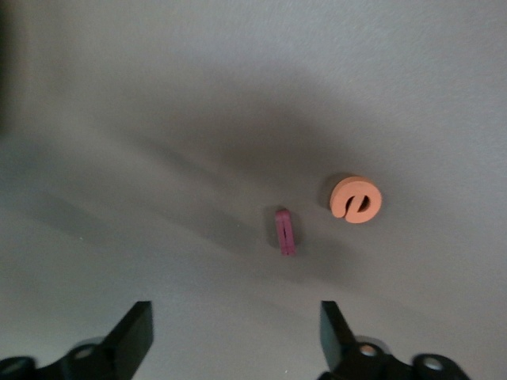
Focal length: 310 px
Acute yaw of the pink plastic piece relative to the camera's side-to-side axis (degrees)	79
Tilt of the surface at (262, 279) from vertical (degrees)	90
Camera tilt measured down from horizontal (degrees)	67
